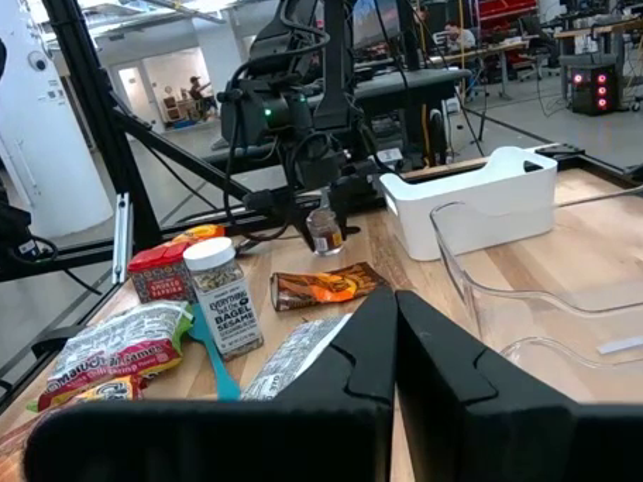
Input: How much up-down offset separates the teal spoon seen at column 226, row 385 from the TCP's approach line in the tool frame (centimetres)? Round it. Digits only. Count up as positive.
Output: -21
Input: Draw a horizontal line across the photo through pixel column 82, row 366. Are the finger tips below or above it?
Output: above
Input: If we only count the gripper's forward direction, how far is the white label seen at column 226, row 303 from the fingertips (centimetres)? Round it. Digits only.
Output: 28
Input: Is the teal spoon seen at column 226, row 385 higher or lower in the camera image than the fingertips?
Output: lower
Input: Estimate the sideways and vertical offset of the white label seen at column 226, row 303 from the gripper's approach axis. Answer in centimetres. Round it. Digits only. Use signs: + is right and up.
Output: (-13, -16)
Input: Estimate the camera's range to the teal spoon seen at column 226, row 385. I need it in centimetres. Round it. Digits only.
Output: 40
